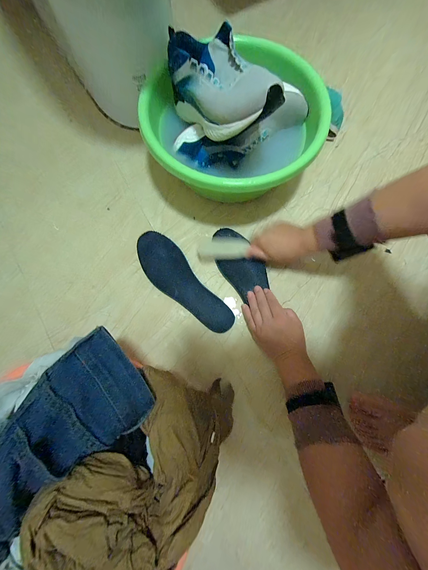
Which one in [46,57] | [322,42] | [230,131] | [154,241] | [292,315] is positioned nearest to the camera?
[230,131]

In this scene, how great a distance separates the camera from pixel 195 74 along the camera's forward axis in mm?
358

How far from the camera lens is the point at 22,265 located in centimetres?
46.0

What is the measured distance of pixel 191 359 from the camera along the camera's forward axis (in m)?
0.422

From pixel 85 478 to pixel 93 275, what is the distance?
352mm

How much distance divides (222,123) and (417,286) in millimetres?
540

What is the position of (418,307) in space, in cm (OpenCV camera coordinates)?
(45.2, 5.1, 46.6)

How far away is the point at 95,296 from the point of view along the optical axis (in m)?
0.455

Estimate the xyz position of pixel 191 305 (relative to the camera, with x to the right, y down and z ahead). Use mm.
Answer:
(-48, 45, 456)

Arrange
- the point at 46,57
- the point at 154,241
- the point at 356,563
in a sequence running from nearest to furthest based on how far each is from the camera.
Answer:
the point at 356,563
the point at 154,241
the point at 46,57

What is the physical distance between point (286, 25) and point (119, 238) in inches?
37.08

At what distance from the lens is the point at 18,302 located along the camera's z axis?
45.3 cm

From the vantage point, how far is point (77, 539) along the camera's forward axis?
0.197 metres

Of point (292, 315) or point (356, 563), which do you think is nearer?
point (356, 563)

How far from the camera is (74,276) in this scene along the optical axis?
460 mm

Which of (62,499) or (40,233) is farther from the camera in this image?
(40,233)

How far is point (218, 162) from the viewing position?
43.7cm

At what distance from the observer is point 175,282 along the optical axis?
46.2 centimetres

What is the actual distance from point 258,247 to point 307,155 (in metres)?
0.181

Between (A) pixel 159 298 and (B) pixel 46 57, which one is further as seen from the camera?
(B) pixel 46 57

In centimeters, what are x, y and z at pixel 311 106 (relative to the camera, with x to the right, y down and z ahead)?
(20.7, -38.1, 45.0)

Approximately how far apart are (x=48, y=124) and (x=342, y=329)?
2.848 ft

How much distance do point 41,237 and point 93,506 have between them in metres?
0.503
